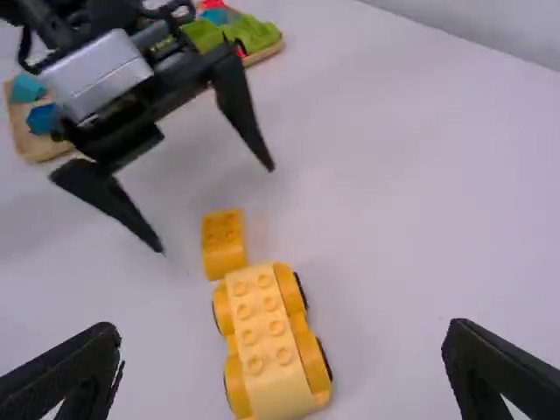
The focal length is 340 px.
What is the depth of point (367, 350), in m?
0.22
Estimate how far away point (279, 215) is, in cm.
29.9
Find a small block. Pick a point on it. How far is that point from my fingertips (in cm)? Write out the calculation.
Where the fingertips would meet: pixel (283, 339), depth ≈ 9.5 cm
Small block: pixel (225, 242), depth ≈ 26.3 cm
Forward = object depth − fingertip depth = 26.3 − 9.5 = 16.8 cm
Right of the fingertips ≈ -4.3 cm
Down from the fingertips ≈ -1.3 cm
Total distance = √(forward² + right² + down²) = √(16.8² + (-4.3)² + (-1.3)²) = 17.4 cm
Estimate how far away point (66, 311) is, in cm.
26.8
